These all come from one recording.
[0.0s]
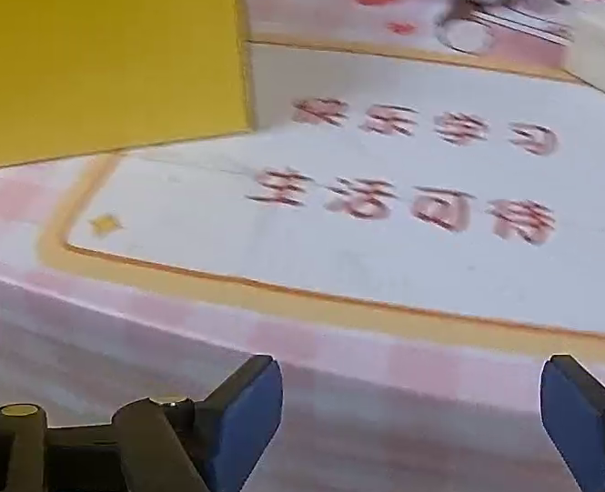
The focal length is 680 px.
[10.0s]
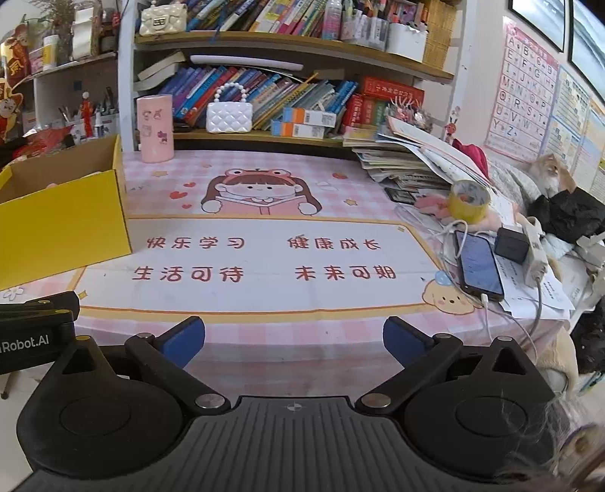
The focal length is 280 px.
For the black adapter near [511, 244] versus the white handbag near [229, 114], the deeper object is the white handbag.
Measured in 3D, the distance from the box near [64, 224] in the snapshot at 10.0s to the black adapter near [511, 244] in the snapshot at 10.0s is 687 millimeters.
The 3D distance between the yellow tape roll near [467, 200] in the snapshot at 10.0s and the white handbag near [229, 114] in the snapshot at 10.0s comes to 615 millimeters.
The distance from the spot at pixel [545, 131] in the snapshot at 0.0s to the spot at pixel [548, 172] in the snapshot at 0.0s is 36 millimeters.
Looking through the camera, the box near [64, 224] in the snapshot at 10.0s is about 251 millimeters away.
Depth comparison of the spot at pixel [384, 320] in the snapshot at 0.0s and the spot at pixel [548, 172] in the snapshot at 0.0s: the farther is the spot at pixel [548, 172] in the snapshot at 0.0s.
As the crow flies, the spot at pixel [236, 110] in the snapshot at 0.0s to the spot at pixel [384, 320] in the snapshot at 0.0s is 138 millimeters.
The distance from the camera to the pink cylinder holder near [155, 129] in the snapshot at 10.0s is 554 millimeters.
